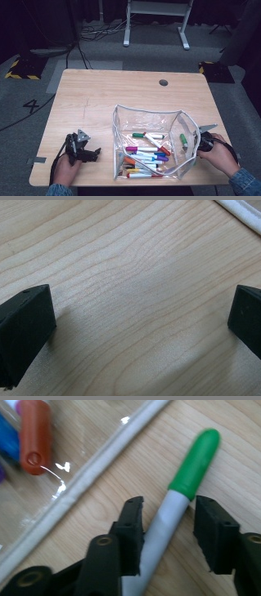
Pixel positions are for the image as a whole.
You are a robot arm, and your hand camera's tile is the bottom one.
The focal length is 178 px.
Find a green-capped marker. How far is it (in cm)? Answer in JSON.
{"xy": [195, 464], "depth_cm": 10.4}
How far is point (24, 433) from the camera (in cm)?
11.0
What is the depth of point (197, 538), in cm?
10.0
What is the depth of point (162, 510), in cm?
10.1
